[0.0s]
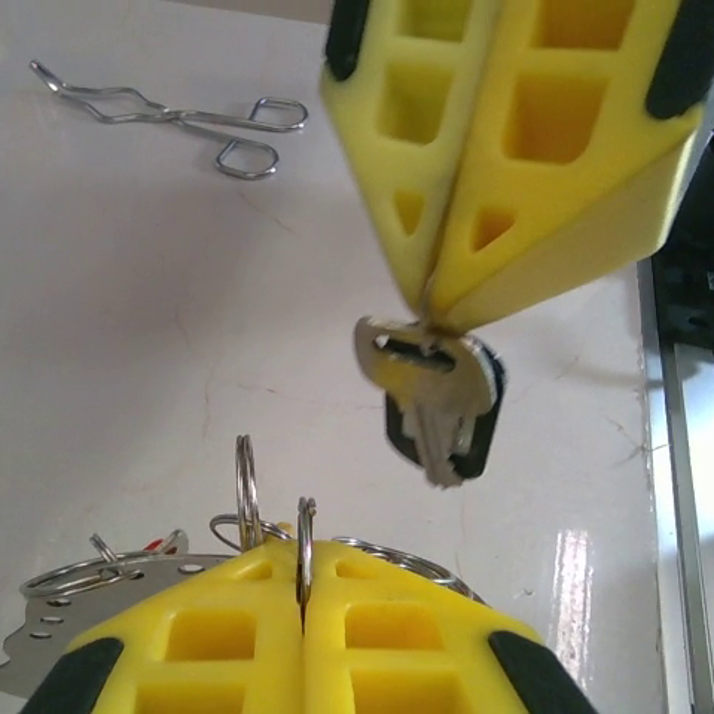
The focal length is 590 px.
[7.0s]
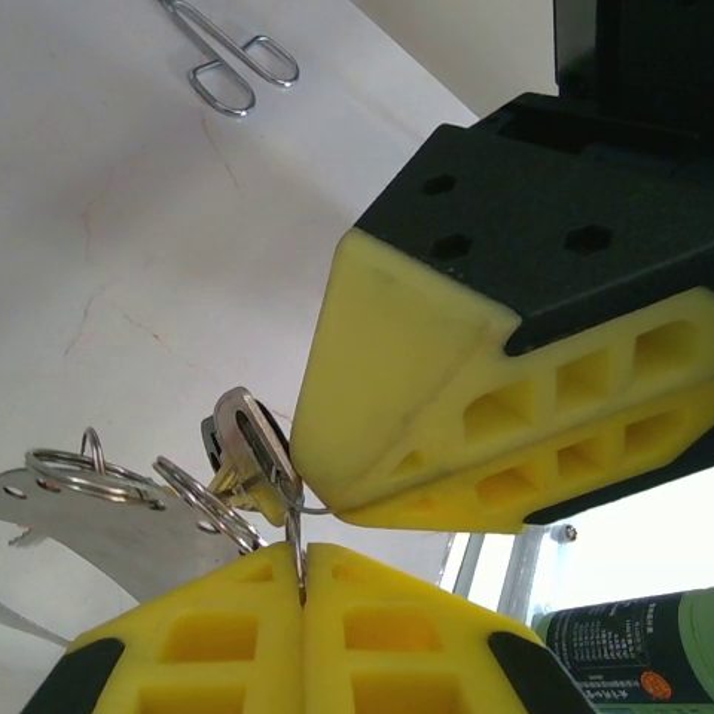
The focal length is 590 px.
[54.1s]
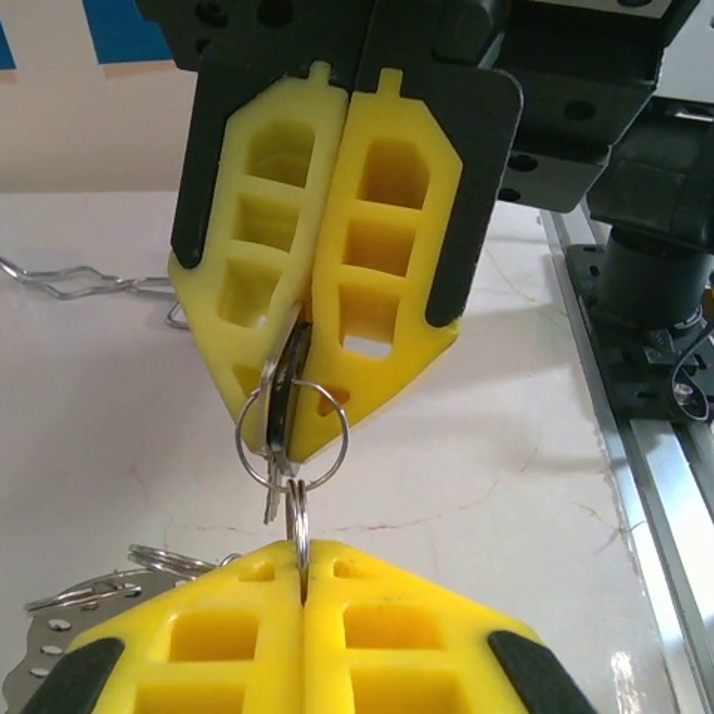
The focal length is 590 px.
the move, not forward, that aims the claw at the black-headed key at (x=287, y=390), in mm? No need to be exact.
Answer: Left: 3 mm, up: 25 mm.
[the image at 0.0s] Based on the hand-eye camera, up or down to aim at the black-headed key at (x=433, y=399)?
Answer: Up.
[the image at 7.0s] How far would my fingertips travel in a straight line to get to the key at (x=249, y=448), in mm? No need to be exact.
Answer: About 23 mm.
